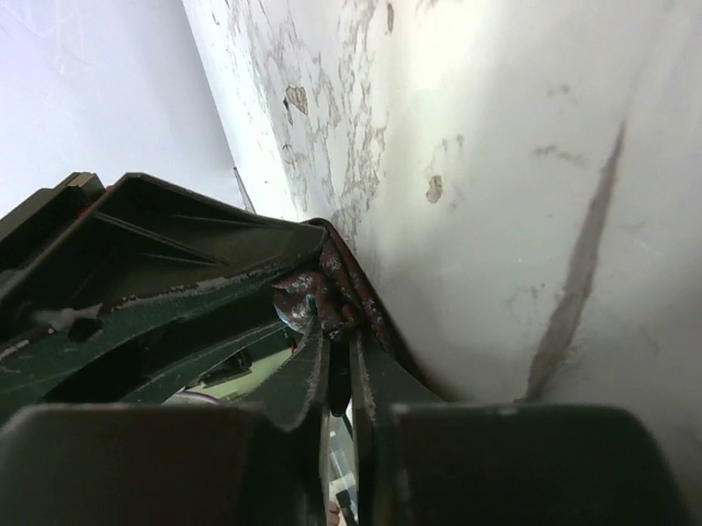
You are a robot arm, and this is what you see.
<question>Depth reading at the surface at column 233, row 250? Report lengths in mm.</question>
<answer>149</answer>
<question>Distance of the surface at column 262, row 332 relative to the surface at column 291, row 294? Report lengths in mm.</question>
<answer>26</answer>
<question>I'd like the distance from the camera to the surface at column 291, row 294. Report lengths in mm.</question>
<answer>145</answer>
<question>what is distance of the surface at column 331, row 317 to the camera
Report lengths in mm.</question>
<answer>128</answer>
